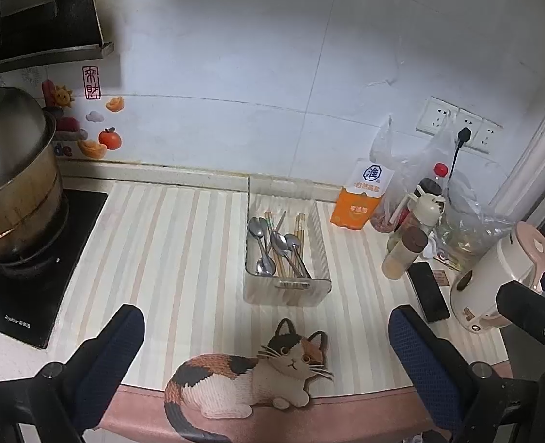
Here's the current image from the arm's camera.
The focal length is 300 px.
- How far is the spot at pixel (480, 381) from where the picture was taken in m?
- around 0.063 metres
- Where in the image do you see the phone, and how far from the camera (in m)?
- (428, 291), 0.613 metres
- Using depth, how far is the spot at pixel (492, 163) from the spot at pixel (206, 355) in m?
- around 0.874 metres
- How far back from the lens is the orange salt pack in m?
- around 0.665 metres
